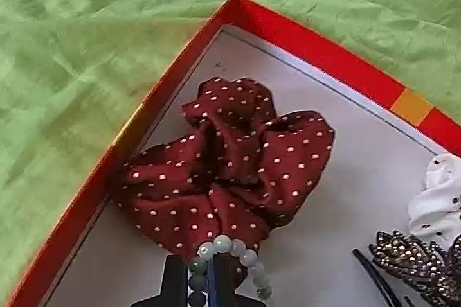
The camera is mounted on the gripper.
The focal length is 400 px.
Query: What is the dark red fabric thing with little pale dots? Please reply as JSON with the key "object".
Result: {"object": "scrunchie"}
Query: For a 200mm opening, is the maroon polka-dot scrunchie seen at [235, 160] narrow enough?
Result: yes
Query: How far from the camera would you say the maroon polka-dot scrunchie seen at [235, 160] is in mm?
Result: 154
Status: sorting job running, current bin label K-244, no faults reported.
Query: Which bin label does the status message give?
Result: Bin label K-244
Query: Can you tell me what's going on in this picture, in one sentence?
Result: An open red-edged box with a white inside sits on green cloth, holding a few hair accessories and a string of beads.
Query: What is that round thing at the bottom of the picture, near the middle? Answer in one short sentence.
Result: It is a loop of pale and dark round beads, like a bracelet.
